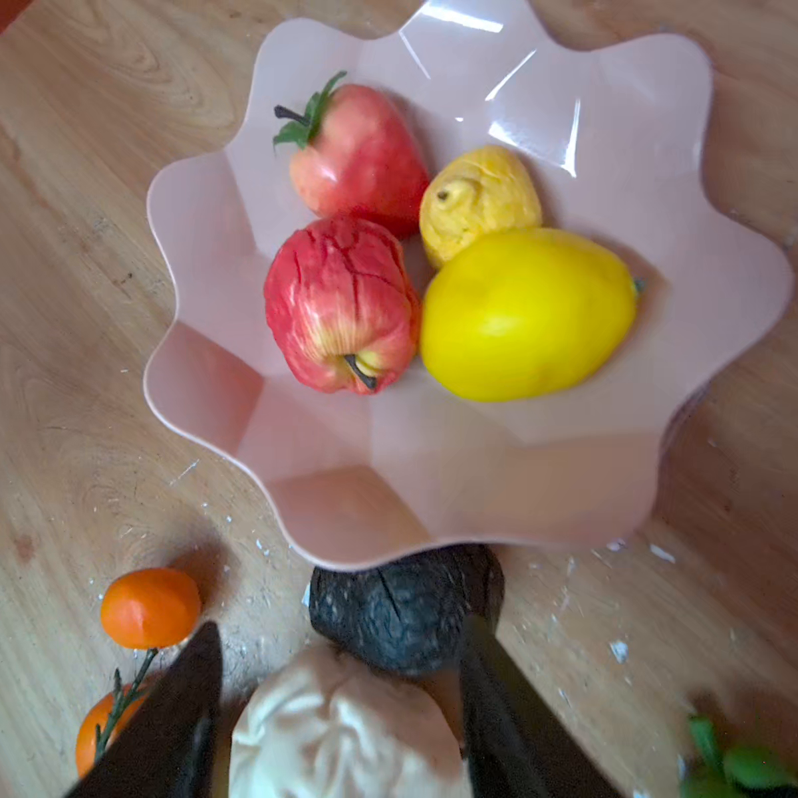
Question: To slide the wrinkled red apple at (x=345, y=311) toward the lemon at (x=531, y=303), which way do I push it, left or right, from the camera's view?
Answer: right

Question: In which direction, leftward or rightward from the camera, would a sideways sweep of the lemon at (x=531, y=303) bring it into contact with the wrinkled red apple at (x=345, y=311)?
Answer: leftward

